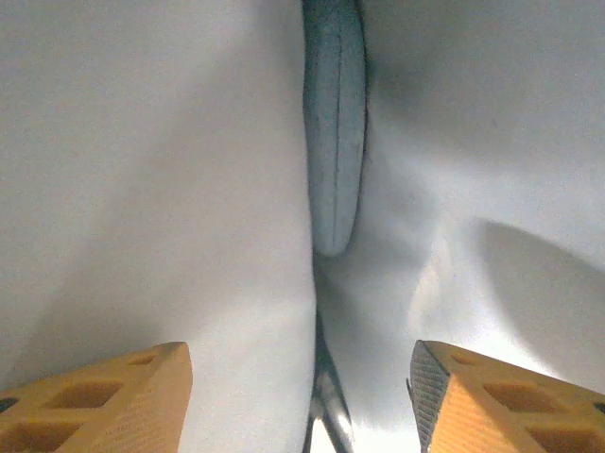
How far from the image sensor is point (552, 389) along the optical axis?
6.7 centimetres

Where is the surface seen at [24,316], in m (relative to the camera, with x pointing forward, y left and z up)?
(0.070, 0.052, -0.018)

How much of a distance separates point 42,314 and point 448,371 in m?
0.081

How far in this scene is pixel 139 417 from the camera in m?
0.067

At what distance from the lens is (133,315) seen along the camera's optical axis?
90 mm

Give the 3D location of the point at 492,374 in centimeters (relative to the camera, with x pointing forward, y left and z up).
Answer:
(7.3, -3.8, -3.0)

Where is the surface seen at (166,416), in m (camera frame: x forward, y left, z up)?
(0.080, 0.029, -0.042)

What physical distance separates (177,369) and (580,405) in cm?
7.9

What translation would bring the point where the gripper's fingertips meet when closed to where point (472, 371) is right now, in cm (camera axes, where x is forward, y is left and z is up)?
(-2.0, -3.4, 0.4)

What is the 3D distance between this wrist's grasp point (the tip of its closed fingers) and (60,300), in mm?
56

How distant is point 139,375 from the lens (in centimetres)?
7.3

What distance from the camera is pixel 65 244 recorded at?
0.075 m

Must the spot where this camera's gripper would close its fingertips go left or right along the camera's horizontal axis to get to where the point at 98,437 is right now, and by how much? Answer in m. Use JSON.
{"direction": "left", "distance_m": 0.031}

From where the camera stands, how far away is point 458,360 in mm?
81

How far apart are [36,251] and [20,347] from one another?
0.019 m

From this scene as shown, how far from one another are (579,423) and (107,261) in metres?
0.093

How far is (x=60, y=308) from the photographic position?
0.247 ft

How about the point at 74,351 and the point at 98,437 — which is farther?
the point at 74,351

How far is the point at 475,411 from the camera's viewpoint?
2.48 inches

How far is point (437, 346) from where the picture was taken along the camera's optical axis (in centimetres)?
8.6

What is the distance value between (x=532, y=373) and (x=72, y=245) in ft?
0.315
